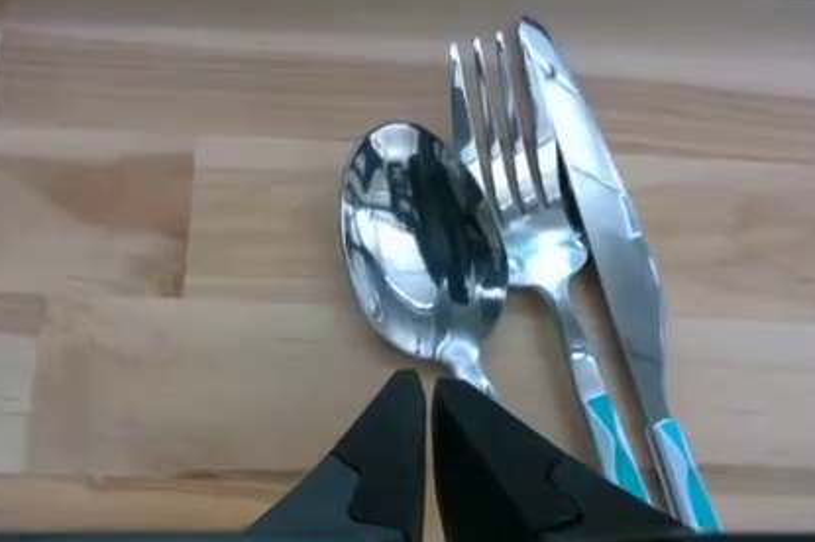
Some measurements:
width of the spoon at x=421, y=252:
3.9cm
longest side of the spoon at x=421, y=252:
5.6cm
